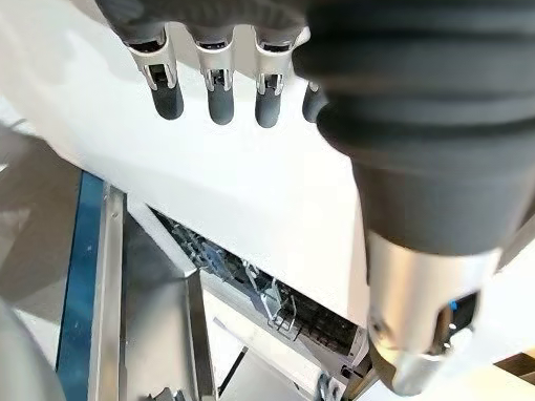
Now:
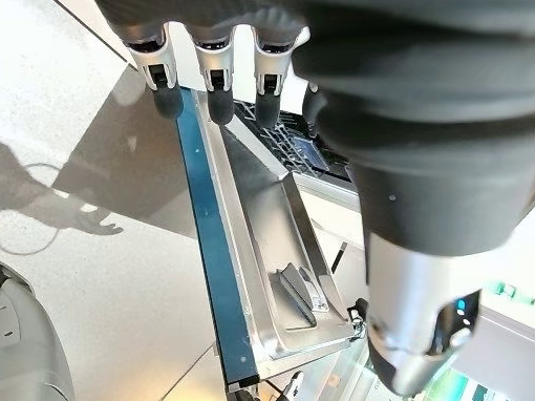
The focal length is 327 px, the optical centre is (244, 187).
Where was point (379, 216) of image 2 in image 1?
on the gripper
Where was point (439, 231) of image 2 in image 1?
on the gripper
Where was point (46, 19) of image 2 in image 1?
out of view
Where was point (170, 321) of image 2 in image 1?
out of view
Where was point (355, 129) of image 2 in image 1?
on the gripper
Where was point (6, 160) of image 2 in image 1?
out of view
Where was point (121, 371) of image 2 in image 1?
out of view
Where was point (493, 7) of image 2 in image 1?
on the gripper
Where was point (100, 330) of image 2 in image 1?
out of view
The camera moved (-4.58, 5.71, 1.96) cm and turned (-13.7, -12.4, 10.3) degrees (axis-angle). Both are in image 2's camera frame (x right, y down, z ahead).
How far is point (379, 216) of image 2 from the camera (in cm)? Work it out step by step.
Match in image 1: it moves with the camera, so can't triangulate
Depth ≈ 8.2 cm
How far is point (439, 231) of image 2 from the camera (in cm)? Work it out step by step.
Match in image 1: it moves with the camera, so can't triangulate
Depth ≈ 7.4 cm
